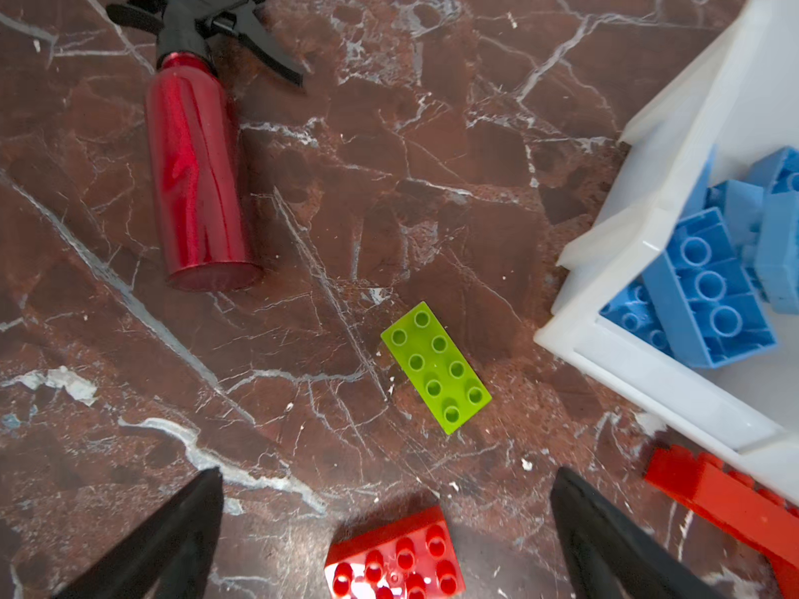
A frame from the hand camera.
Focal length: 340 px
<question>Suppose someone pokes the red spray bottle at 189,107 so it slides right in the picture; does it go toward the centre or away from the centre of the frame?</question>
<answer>toward the centre</answer>
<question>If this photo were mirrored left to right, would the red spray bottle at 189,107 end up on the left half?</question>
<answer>no</answer>
